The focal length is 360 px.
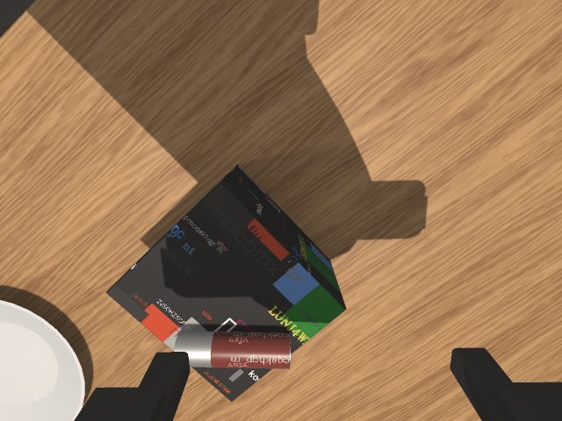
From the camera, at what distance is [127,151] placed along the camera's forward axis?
29.3 centimetres

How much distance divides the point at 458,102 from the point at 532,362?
25.3cm

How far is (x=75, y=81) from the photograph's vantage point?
0.920 ft

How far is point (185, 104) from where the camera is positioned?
0.284 metres

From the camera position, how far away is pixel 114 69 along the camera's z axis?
0.278 m

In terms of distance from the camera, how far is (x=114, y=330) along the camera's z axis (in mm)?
334

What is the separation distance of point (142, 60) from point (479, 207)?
0.966 feet

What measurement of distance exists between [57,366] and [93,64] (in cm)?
27.2

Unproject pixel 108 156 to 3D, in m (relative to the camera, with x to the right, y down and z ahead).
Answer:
(-0.140, -0.044, 0.295)

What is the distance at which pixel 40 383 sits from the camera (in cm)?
34.3

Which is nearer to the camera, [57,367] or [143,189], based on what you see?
[143,189]

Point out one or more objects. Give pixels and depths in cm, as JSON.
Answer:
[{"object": "battery", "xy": [235, 349], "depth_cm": 21.8}, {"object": "plate", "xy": [36, 369], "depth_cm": 34.0}, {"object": "box", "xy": [233, 277], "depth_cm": 22.7}]

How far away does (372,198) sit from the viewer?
30.2 centimetres

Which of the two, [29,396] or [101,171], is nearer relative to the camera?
[101,171]

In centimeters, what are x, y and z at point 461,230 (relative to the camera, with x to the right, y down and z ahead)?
(15.3, 1.7, 30.9)

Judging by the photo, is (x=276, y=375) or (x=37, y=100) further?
(x=276, y=375)

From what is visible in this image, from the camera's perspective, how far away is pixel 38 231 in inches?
12.22

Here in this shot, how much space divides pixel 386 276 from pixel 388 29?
0.200 metres
